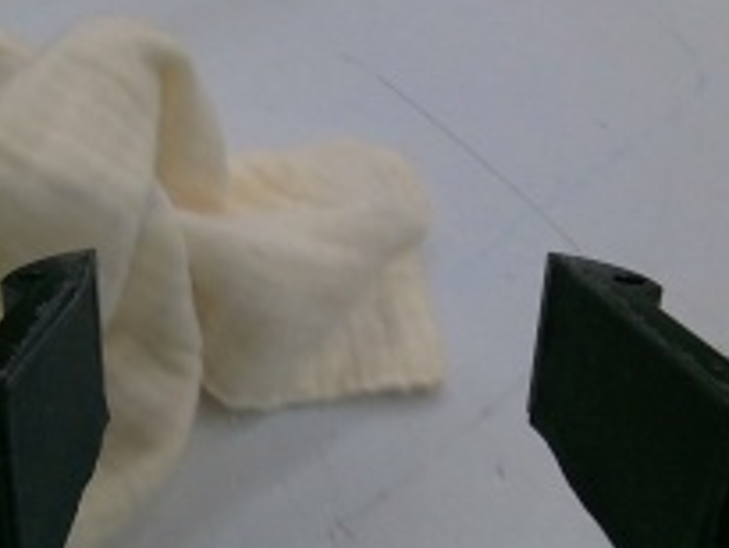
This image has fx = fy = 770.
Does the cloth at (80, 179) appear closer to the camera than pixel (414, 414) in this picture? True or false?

True

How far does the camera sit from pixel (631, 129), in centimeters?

31.4 centimeters

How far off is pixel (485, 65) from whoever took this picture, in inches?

12.5 inches

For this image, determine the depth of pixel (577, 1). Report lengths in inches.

13.9 inches

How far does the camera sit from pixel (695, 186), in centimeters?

30.4 centimeters

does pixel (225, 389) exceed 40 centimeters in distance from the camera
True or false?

False

